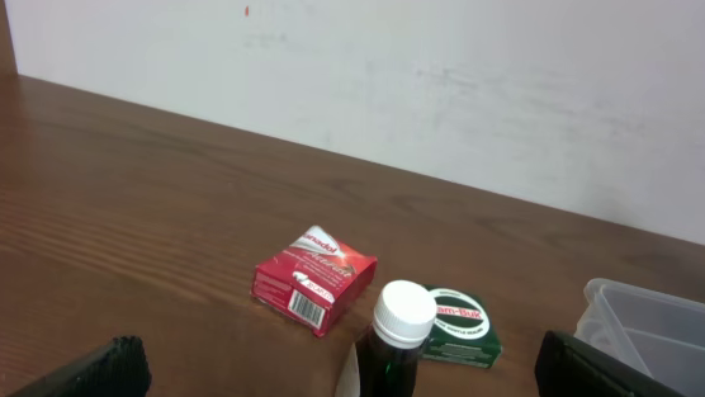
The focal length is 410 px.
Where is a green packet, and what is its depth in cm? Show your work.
Location: (463, 343)
Edges: (461, 363), (465, 295)
Size in the image = √((465 − 461)² + (363 − 295)²) = 68 px
Real size ≈ 5.7 cm
Distance from the camera = focal length × real size / size in the image = 410 × 5.7 / 68 = 34.4 cm
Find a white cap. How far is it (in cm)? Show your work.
Location: (407, 305)
Edges: (389, 344), (418, 286)
Size in the image = √((418 − 389)² + (344 − 286)²) = 65 px
Real size ≈ 3.4 cm
Distance from the camera = focal length × real size / size in the image = 410 × 3.4 / 65 = 21.4 cm
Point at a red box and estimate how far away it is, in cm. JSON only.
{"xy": [311, 279], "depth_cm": 31.8}
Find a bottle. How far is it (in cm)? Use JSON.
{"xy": [375, 381], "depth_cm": 21.6}
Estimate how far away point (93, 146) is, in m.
0.49
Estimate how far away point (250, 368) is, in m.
0.28
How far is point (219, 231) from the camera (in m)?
0.41
